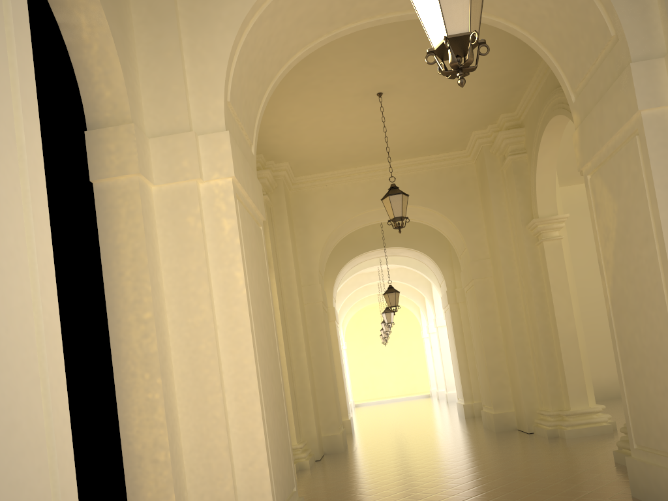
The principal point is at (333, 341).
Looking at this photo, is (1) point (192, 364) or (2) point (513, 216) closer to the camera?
(1) point (192, 364)

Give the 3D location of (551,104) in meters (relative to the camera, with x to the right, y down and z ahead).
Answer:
(3.71, -4.04, 9.73)

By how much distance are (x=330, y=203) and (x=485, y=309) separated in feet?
14.6

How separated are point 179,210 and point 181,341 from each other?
3.82 ft

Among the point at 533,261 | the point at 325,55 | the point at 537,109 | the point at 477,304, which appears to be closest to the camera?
the point at 325,55

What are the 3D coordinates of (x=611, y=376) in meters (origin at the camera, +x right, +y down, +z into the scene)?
(8.43, 1.05, 17.34)

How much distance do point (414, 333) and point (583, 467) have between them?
1266 inches

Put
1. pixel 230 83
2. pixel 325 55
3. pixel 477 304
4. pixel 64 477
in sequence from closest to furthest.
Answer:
pixel 64 477 < pixel 230 83 < pixel 325 55 < pixel 477 304

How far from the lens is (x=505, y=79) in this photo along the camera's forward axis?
10258mm

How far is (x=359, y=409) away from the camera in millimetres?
31281

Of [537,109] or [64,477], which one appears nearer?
[64,477]

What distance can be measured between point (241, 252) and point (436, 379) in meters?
26.3

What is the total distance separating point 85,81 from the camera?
15.7ft

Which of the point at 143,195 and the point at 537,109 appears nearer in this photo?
the point at 143,195

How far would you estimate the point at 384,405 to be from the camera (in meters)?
31.8

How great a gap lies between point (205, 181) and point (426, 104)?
23.1 feet

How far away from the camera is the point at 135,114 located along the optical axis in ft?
16.2

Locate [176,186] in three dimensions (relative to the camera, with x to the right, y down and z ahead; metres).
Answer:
(-1.40, -1.37, 5.07)

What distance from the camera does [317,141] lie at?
11.8 m

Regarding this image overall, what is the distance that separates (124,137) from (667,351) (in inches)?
198

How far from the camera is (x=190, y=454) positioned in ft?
16.1

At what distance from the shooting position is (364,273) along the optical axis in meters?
27.2

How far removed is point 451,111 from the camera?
37.0 feet
